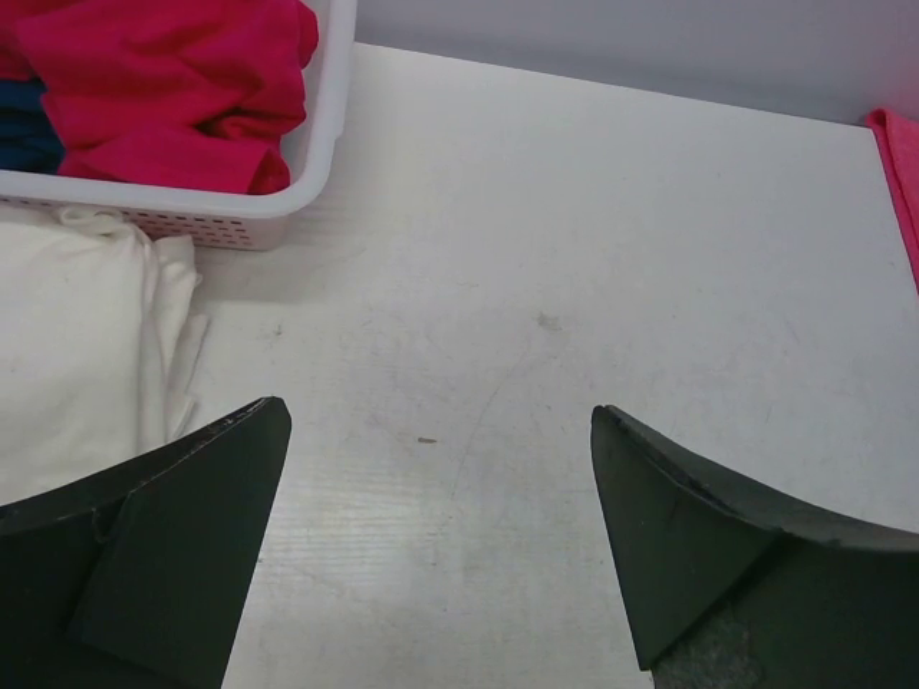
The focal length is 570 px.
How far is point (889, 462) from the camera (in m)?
0.436
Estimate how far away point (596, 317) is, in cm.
43.5
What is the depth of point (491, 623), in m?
0.339
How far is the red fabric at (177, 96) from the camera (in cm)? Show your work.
Real span ≈ 14.3 cm
Opposite edges: (45, 96), (303, 96)
Span in the image = 303 − 45 = 258 px
Depth = focal length × real span ÷ span in the image = 570 × 14.3 ÷ 258 = 31.6 cm
